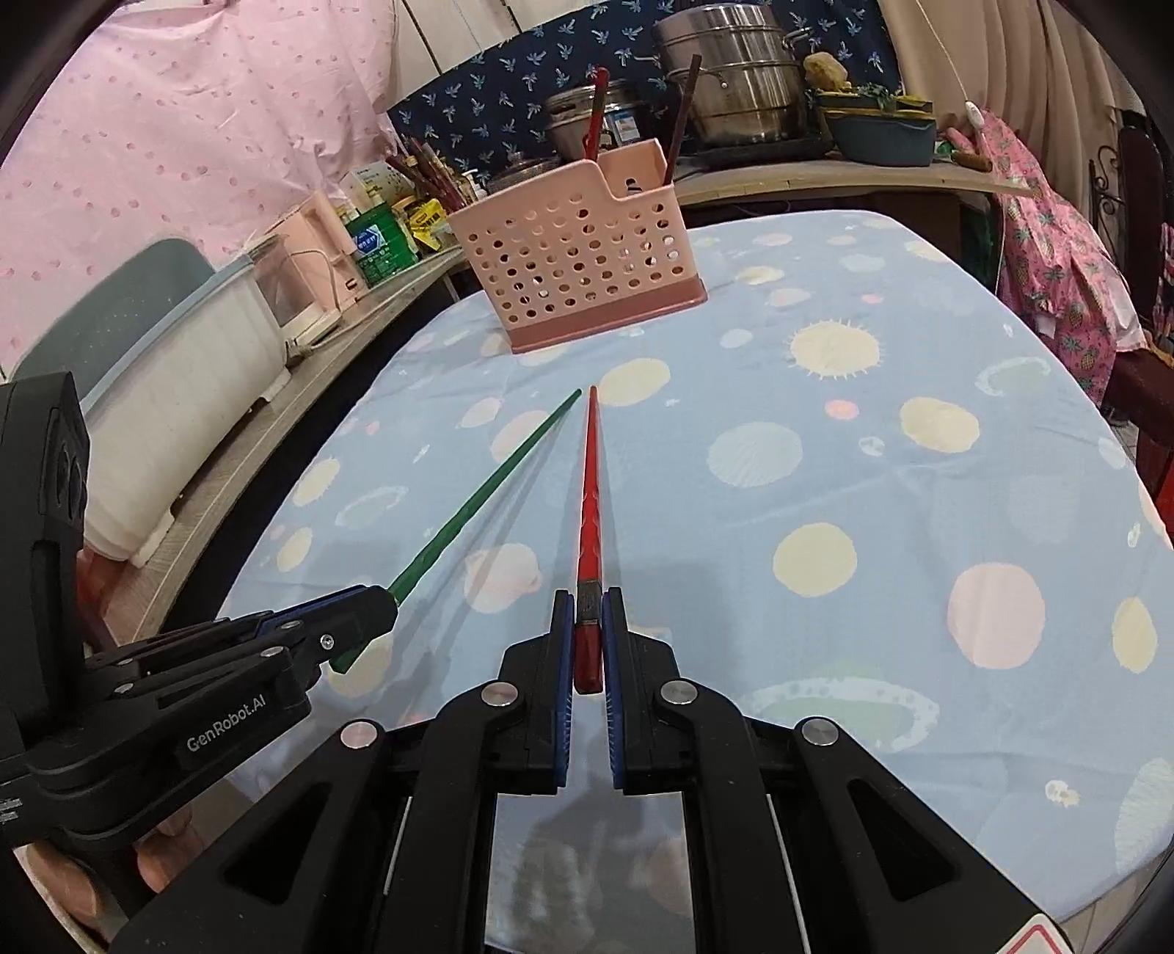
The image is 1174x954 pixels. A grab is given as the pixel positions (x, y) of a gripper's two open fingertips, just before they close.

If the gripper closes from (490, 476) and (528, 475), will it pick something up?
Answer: Yes

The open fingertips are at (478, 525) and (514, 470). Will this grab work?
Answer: No

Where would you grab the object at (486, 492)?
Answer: [[474, 481], [547, 470]]

